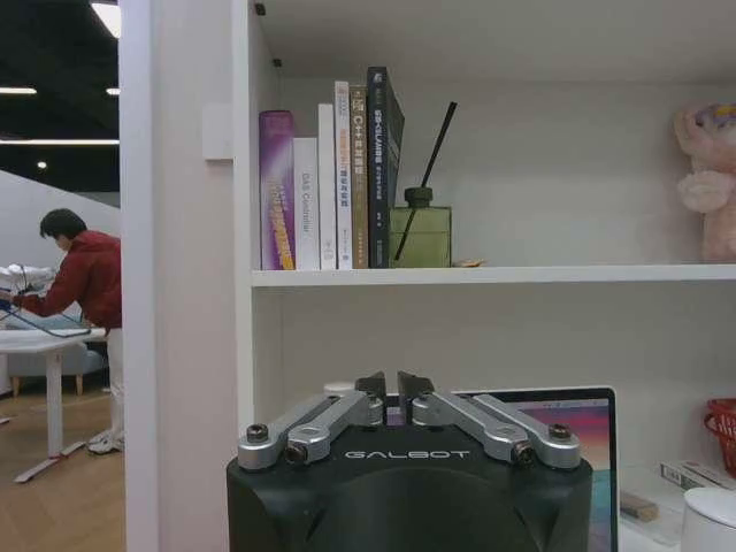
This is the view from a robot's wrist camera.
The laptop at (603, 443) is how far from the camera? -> 47.4 centimetres
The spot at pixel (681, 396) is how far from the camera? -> 78.4 centimetres
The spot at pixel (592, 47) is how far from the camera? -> 65.7 centimetres
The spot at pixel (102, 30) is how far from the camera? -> 470.3 centimetres
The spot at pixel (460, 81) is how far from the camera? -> 76.2 centimetres
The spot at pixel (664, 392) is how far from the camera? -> 78.3 centimetres
